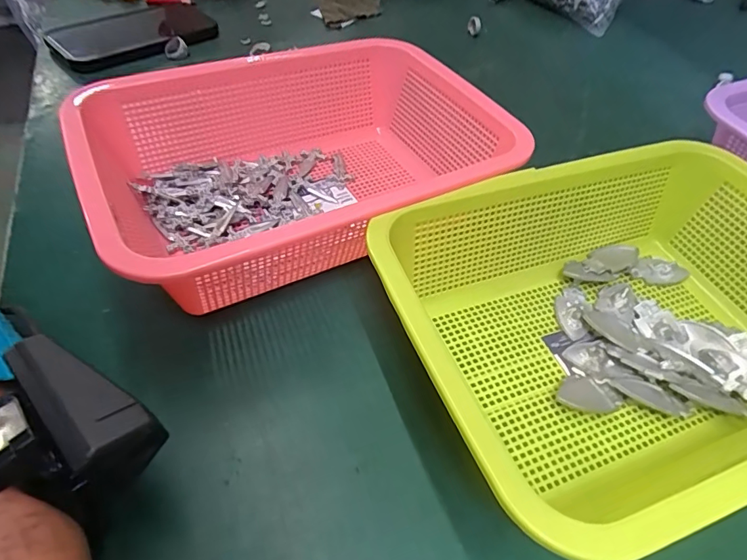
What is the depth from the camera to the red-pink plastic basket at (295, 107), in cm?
34.5
